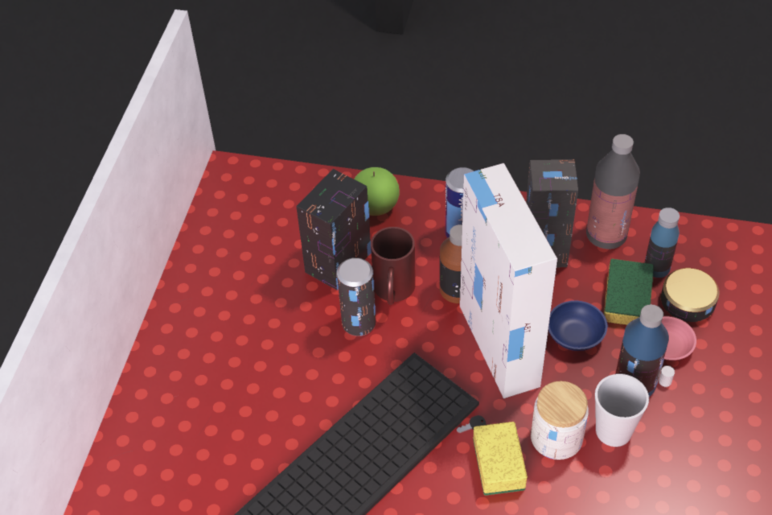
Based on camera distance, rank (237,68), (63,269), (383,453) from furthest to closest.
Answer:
(237,68) > (383,453) > (63,269)

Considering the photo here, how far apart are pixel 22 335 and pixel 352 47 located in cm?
194.7

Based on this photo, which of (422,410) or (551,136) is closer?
(422,410)

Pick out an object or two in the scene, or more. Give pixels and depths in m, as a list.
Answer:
- box (554,203): 1.787 m

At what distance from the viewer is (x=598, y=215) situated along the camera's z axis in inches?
74.01

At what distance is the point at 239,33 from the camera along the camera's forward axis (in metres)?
3.323

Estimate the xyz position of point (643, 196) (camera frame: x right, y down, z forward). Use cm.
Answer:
(62.9, -14.8, 289.8)

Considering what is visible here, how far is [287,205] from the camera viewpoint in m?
2.010

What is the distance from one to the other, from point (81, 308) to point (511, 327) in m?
0.586

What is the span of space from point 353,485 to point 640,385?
424 millimetres

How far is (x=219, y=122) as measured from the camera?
3103mm

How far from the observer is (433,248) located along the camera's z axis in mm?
1942

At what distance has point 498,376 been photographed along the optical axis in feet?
5.755

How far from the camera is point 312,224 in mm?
1799

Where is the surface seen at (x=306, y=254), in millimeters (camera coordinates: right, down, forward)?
(-125, -4, 1873)

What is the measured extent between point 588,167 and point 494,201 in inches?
56.06

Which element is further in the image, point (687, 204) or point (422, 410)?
point (687, 204)

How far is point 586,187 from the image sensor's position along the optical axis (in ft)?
9.592
